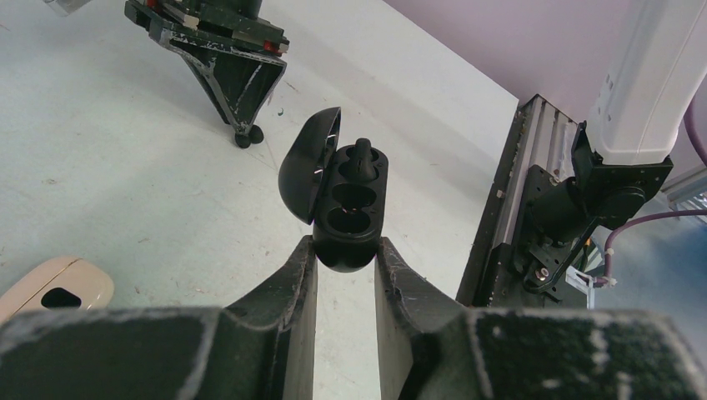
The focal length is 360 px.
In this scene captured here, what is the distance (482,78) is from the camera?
605 mm

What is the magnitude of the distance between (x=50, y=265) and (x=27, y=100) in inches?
6.14

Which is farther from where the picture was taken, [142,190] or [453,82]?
[453,82]

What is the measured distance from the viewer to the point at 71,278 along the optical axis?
21.1cm

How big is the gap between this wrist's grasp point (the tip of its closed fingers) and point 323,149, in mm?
43

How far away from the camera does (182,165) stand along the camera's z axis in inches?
11.95

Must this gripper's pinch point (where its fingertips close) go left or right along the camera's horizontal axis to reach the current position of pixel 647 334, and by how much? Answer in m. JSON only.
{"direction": "right", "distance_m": 0.030}

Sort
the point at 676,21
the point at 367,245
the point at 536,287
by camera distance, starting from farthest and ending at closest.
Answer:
1. the point at 536,287
2. the point at 676,21
3. the point at 367,245

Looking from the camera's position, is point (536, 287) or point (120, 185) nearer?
point (120, 185)

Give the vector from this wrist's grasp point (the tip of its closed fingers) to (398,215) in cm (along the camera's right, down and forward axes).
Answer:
(4.6, -0.3, 22.1)

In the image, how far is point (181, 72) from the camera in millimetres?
356

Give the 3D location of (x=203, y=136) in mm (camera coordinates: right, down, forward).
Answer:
(-140, -59, 327)

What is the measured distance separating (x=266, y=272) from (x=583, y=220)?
0.334m

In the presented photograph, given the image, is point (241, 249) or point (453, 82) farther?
point (453, 82)

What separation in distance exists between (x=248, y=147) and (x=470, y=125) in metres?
0.325

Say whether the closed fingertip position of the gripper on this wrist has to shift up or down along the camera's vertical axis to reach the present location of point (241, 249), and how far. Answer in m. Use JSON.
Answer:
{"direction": "down", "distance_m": 0.021}

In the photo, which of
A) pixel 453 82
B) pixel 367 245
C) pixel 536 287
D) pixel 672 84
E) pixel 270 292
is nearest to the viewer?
pixel 270 292

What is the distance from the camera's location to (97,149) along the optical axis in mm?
282

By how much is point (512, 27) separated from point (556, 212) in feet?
1.209

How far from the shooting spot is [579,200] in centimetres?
38.1

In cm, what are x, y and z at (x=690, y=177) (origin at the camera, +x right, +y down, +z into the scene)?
(58.0, -4.1, 61.6)

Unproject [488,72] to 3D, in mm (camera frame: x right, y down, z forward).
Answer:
(247, -238, 664)

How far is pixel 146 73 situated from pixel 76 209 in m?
0.154

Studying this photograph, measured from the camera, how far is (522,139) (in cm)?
56.6

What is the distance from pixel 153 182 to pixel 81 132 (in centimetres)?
7.0

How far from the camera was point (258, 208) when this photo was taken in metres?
0.311

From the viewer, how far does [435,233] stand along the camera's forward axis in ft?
1.242
